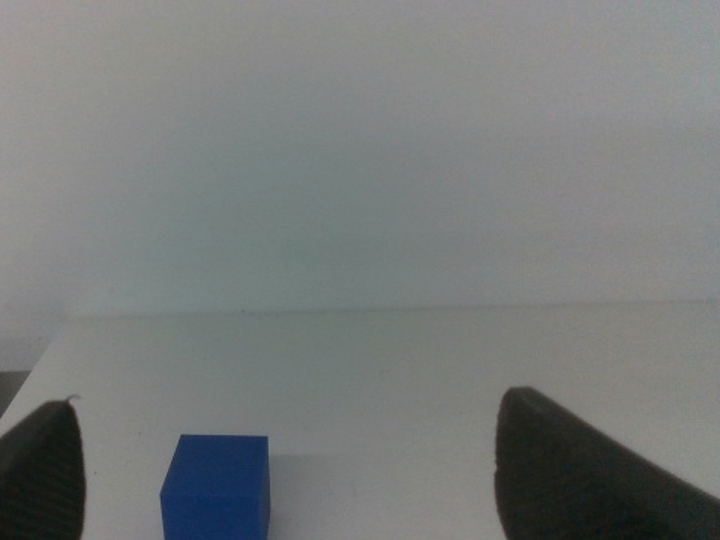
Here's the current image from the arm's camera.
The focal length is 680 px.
Question: Estimate how far the blue cube sits to the left or right of the gripper tips. Answer in cm.
Answer: Left 2.9 centimeters

Question: Tell me the along-axis distance from the gripper's tips to the blue cube. Answer in cm.
Answer: 17.0 centimeters

